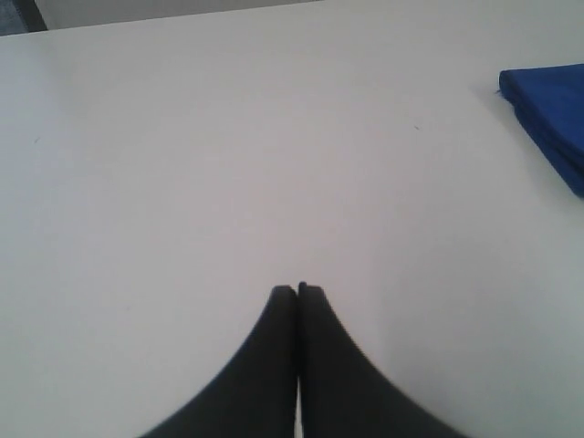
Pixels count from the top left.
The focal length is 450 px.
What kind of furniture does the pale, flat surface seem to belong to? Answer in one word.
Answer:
Table
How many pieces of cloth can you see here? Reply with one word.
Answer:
One
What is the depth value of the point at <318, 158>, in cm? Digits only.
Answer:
38.0
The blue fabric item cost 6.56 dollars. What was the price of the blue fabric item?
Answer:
6.56 dollars
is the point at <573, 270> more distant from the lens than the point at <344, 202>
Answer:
no
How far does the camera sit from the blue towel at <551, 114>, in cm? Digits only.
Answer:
37.1
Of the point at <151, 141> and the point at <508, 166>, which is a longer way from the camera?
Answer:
point at <151, 141>
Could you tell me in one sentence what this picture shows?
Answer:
A mostly bare, pale tabletop with a folded blue cloth at the right edge and a dark gripper pointing in from the bottom.
